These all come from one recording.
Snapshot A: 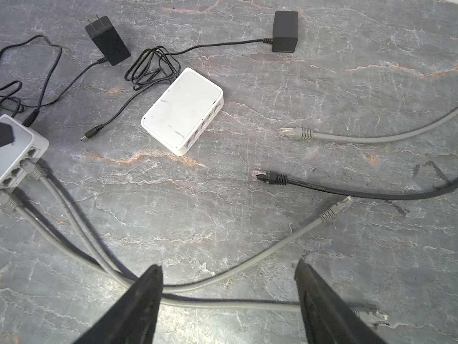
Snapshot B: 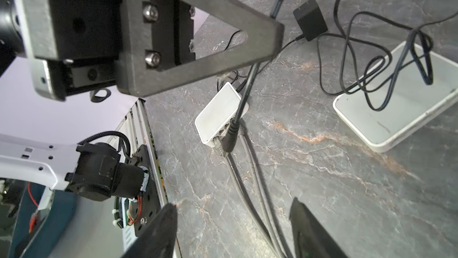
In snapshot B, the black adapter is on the right.
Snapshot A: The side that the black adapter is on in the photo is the left.
